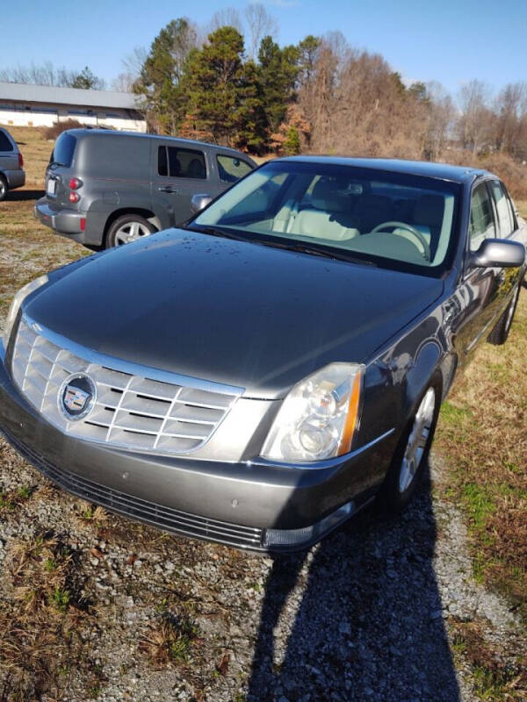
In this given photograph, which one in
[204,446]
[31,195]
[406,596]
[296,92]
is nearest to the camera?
[204,446]

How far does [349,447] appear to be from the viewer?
2146mm

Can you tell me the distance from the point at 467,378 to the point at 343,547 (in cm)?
270

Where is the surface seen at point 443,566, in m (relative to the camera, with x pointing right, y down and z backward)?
(0.82, 0.98, -2.64)

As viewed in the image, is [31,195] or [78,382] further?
[31,195]

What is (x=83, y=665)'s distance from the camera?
1.97 metres

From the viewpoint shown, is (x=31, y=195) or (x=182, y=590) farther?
(x=31, y=195)

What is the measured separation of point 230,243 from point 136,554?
1764 millimetres

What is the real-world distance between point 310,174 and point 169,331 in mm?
2206

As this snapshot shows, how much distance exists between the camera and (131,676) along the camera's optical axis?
195cm

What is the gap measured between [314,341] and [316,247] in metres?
1.21

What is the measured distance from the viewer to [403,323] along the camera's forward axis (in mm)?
2559

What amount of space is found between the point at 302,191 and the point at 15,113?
83.4 m

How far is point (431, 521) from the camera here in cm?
296

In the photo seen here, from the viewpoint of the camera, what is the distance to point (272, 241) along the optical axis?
345 cm

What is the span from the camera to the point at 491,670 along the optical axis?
212cm

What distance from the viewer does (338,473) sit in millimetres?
2100

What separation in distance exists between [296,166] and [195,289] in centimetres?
189

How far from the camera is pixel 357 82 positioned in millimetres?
53438

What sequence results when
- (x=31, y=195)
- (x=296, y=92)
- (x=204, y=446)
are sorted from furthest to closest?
1. (x=296, y=92)
2. (x=31, y=195)
3. (x=204, y=446)

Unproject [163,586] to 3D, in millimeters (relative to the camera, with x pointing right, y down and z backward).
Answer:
(-402, 952, -2352)

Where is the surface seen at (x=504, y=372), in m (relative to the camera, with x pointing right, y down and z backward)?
(2.14, 0.19, -5.18)

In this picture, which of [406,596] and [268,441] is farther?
[406,596]
